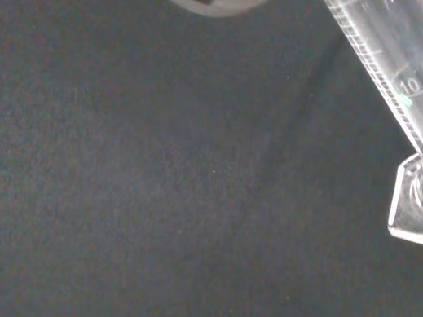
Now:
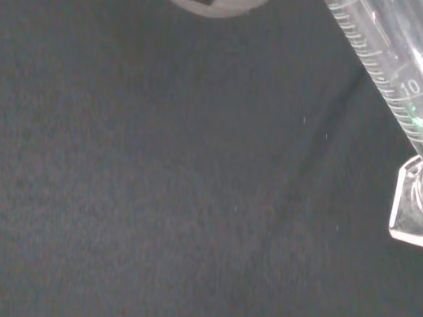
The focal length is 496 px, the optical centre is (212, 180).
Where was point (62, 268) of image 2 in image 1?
[28, 234]
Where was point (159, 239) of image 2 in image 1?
[132, 204]
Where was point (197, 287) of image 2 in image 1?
[173, 253]
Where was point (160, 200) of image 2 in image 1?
[133, 162]
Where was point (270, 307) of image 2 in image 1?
[249, 273]
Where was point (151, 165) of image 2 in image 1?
[121, 124]
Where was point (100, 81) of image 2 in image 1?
[62, 30]
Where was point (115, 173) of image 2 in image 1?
[82, 133]
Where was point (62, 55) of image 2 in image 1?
[18, 0]
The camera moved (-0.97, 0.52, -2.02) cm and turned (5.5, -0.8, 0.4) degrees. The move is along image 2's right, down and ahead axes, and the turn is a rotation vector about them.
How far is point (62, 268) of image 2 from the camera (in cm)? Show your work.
In image 1: (28, 234)
Lens distortion: small
Corrected for the turn = (28, 234) rotated by (-5.5, 0.8, -0.4) degrees = (34, 284)
Parallax in x = 34 − 62 = -28 px
Pixels from centre = 34 − 212 = -178 px
Depth = (focal length × move right − pixels from centre × move ahead) ÷ parallax = (496 × (-0.97) − (-178) × (-2.02)) ÷ (-28) = (-481.12 − 359.56) ÷ (-28) = -840.68 ÷ (-28) = 30.0 cm
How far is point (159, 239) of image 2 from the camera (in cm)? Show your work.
In image 1: (132, 204)
Lens distortion: small
Corrected for the turn = (132, 204) rotated by (-5.5, 0.8, -0.4) degrees = (139, 253)
Parallax in x = 139 − 159 = -20 px
Pixels from centre = 139 − 212 = -73 px
Depth = (focal length × move right − pixels from centre × move ahead) ÷ parallax = (496 × (-0.97) − (-73) × (-2.02)) ÷ (-20) = (-481.12 − 147.46) ÷ (-20) = -628.58 ÷ (-20) = 31.4 cm
